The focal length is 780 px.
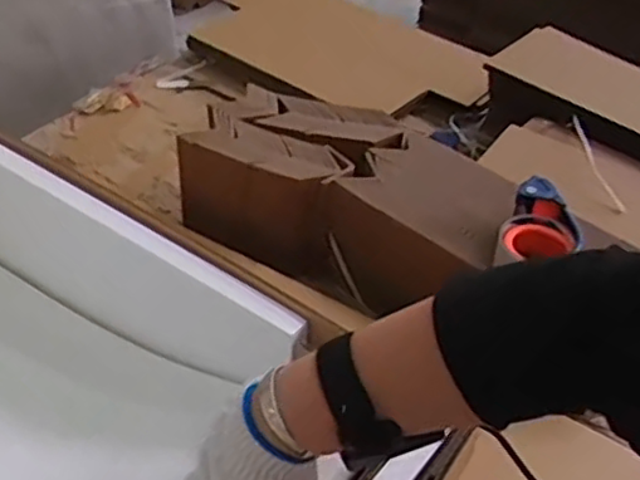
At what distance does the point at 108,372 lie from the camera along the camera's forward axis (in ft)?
2.586

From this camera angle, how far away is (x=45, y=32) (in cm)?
187.8

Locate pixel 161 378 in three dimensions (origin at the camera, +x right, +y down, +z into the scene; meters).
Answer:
(-0.157, 0.137, 0.777)

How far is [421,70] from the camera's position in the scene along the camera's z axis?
5.414 feet

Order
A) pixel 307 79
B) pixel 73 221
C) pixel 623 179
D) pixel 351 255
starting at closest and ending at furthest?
pixel 73 221 < pixel 351 255 < pixel 623 179 < pixel 307 79

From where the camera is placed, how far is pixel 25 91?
1867 mm

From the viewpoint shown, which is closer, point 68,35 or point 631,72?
point 631,72

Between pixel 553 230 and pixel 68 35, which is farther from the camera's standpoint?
pixel 68 35

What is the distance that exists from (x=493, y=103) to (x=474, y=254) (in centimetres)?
68.7

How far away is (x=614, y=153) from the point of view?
1.229 m

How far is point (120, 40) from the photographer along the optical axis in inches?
78.56

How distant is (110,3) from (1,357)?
4.803ft

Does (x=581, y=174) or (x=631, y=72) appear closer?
(x=581, y=174)

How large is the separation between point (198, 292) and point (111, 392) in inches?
5.40

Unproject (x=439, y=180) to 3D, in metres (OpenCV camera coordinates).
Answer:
(0.163, -0.081, 1.064)

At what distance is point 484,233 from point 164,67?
890 mm

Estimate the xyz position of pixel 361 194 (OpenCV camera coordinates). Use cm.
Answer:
(5.4, -6.0, 101.8)

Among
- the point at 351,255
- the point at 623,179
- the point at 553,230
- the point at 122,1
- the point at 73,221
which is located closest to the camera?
the point at 73,221

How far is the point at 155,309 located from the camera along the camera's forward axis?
2.650 feet

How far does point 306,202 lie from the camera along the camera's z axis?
1048 mm

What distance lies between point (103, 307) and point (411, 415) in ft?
1.690

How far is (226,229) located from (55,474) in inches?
20.02

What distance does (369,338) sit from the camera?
46.5 centimetres
